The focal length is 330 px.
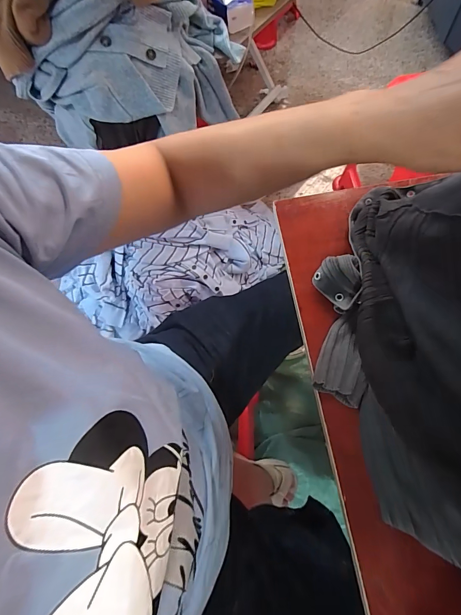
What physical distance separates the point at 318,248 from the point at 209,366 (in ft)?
0.753

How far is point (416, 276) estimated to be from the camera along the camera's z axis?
0.329 metres

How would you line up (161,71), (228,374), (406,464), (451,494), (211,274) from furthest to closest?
(211,274)
(161,71)
(228,374)
(406,464)
(451,494)

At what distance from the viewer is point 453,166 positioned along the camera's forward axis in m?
0.178

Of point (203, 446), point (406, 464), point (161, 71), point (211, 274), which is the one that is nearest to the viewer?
point (406, 464)

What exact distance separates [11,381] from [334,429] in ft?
1.026

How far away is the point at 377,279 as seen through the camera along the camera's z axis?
0.378 meters

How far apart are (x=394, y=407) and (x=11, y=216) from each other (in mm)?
358

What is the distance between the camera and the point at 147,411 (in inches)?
11.03

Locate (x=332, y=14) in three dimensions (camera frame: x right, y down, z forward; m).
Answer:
(0.537, -1.559, 1.423)

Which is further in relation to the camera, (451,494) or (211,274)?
(211,274)

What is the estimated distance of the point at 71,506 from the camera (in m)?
0.224

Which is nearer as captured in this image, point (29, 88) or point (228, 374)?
point (228, 374)

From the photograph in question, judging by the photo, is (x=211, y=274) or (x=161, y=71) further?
(x=211, y=274)

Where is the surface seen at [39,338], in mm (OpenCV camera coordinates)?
(-111, 13, 222)

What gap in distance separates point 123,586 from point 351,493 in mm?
233

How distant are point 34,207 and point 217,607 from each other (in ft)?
1.481

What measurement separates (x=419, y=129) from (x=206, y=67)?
0.827 m

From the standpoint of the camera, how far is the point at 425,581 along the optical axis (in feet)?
1.142

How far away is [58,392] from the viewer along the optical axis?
22.1 cm

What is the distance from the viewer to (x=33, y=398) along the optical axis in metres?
0.214

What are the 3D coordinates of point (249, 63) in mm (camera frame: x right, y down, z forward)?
(94, -1163, 1359)

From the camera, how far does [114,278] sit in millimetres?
1070
